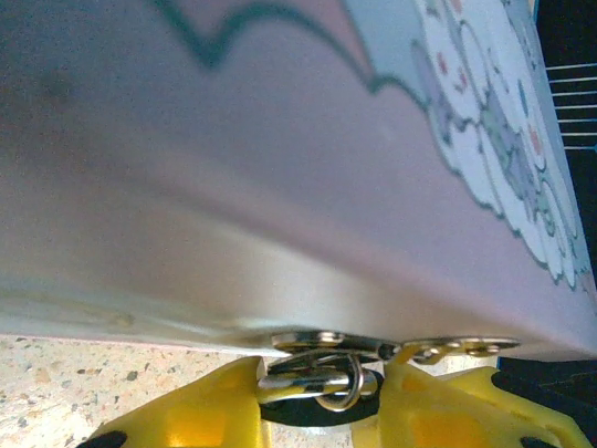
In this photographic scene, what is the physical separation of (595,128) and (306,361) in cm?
63.6

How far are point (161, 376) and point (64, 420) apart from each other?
1.24 inches

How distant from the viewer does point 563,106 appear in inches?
22.85

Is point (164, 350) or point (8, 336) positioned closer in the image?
point (8, 336)

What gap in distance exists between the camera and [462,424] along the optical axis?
68 millimetres

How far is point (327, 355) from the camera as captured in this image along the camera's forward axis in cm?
8.3

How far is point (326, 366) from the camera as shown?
83mm

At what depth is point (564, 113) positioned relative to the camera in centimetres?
57.9

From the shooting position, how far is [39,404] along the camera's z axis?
11.6 cm

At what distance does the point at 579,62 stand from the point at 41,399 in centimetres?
69.4

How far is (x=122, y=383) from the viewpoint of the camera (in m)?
0.135

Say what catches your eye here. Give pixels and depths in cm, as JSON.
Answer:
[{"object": "padlock", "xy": [300, 376], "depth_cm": 8.1}]

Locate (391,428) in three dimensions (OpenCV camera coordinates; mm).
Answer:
(15, 33, 68)

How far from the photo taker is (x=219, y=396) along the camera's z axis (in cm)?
7.5

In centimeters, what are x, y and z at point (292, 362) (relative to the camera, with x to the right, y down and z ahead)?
(-0.1, 2.7, 8.4)

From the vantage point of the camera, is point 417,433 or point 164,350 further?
point 164,350

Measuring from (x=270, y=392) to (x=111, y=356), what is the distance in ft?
0.246

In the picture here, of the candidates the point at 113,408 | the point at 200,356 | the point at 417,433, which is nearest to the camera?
the point at 417,433
